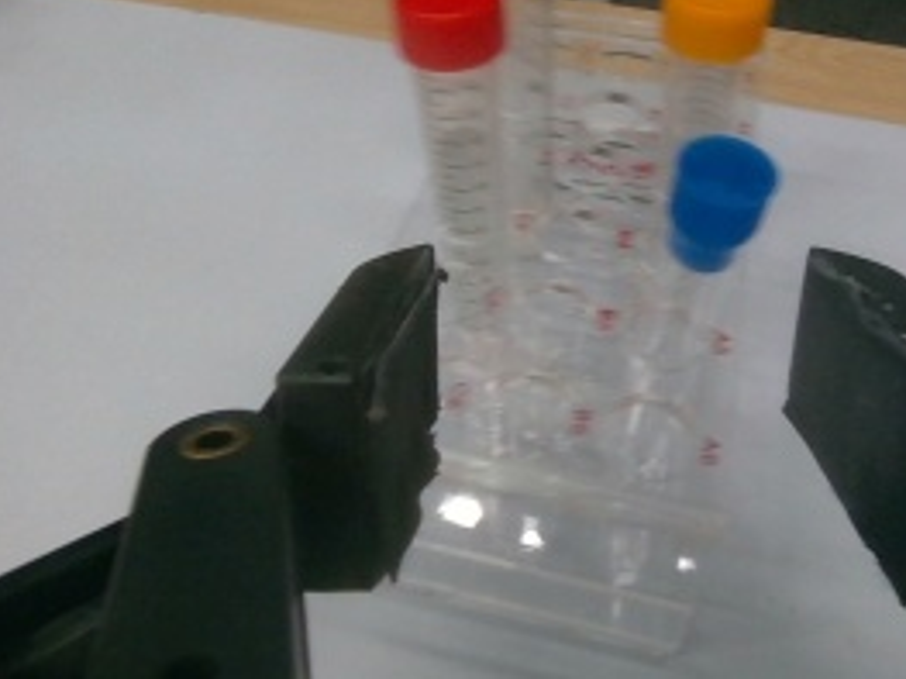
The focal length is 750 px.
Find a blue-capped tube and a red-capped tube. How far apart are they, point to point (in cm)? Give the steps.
Blue-capped tube: pixel (718, 239), depth ≈ 12.1 cm
Red-capped tube: pixel (449, 94), depth ≈ 14.2 cm
Gap in the image plane ≈ 5.4 cm
Depth gap = 14.2 - 12.1 = 2.1 cm
Straight-line distance = sqrt(gap in the image plane^2 + depth gap^2) = sqrt(5.4^2 + 2.1^2) = 5.8 cm
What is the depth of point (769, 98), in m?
0.358
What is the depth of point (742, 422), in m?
0.217
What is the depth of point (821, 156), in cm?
29.9
